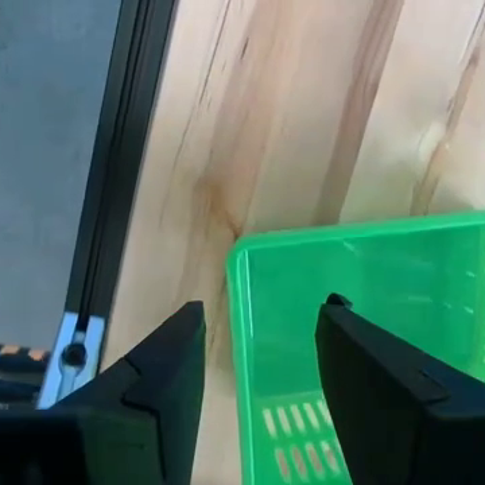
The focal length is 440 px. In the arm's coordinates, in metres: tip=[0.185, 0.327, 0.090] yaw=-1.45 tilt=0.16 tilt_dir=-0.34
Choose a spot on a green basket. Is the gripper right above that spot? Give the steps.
Green basket: at (481, 283)
Spot straight below the gripper: (227, 239)
Gap right in the image ~ 0.135 m
Gap up in the image ~ -0.026 m
Image right, in the arm's axes = (cos(yaw), sin(yaw)) = (cos(-1.45), sin(-1.45)) = (0.121, -0.993)
Image up, in the arm's axes = (-sin(yaw), cos(yaw)) = (0.993, 0.121)
Move = gap right * image right + gap up * image up = 0.135 * (0.121, -0.993) + (-0.026) * (0.993, 0.121) = (-0.009, -0.137) m
Target = tip + move = (0.185, 0.327) + (-0.009, -0.137) = (0.176, 0.190) m
Length of the move = sqrt((-0.009)**2 + (-0.137)**2) = 0.137 m
Lined up (within 0.02 m)? 0.137 >= 0.02, so no
